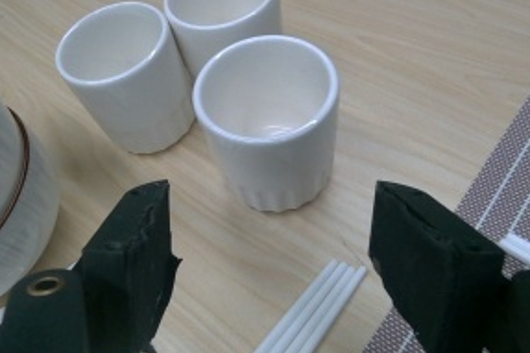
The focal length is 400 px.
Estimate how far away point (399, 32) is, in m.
0.27
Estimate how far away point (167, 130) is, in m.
0.23
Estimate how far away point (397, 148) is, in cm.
22.4
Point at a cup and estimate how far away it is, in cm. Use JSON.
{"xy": [266, 119], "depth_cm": 22.5}
